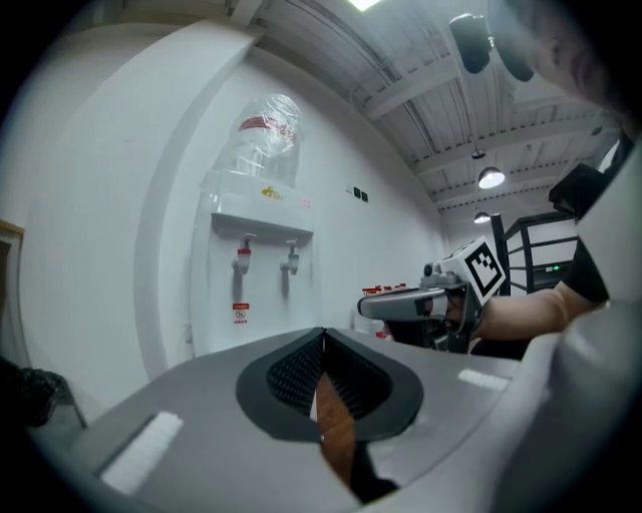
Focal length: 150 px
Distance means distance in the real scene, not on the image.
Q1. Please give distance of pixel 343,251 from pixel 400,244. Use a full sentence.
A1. In the real scene, pixel 343,251 and pixel 400,244 are separated by 1134 mm, point to point.

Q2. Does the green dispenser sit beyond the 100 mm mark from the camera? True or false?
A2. No green dispenser in view, so I can't say.

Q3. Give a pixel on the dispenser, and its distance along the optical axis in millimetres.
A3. 263,241, 337 mm

